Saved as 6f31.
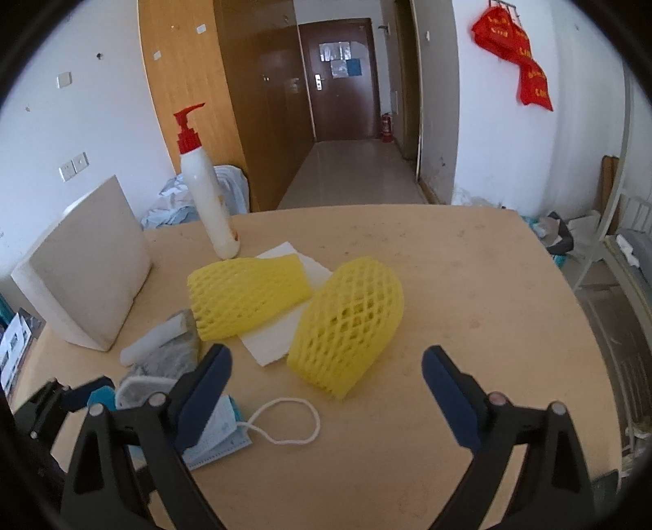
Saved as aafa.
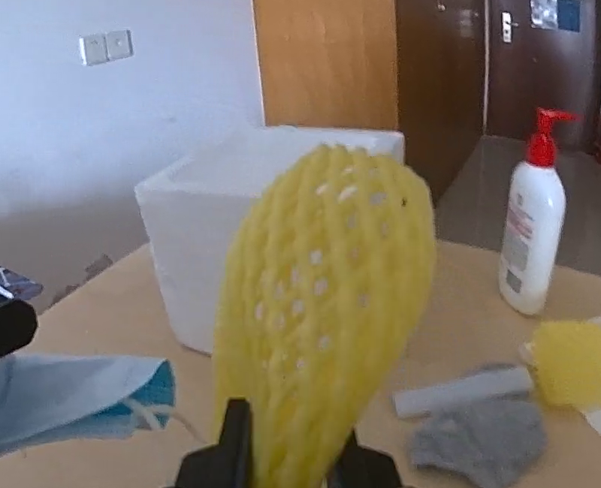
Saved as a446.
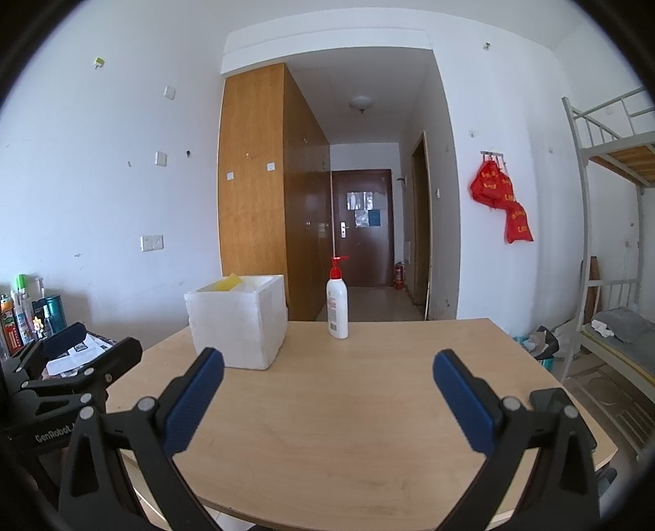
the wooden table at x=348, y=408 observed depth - 0.344m
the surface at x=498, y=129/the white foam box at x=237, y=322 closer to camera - The white foam box at x=237, y=322
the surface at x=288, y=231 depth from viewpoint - 1.910m
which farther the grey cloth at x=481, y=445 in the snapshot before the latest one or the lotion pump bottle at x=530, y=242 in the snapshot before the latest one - The lotion pump bottle
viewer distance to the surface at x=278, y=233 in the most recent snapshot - 1.840m
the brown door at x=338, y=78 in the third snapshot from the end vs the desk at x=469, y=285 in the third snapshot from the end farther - The brown door
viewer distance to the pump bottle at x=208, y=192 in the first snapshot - 0.243m
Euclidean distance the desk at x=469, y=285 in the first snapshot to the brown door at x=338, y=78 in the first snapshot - 3.803m
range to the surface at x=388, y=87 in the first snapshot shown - 2.736m
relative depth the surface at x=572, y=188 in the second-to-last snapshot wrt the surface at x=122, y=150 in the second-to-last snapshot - 1.387m
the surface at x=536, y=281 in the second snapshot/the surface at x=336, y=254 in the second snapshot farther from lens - The surface at x=536, y=281 in the second snapshot
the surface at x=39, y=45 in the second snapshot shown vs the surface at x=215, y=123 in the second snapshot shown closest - The surface at x=39, y=45 in the second snapshot shown
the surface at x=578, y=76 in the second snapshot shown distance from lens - 3.148m
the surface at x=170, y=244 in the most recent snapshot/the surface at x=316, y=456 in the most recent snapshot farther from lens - The surface at x=170, y=244 in the most recent snapshot
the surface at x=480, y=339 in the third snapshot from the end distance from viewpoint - 0.185m
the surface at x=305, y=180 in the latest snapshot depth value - 2.387m
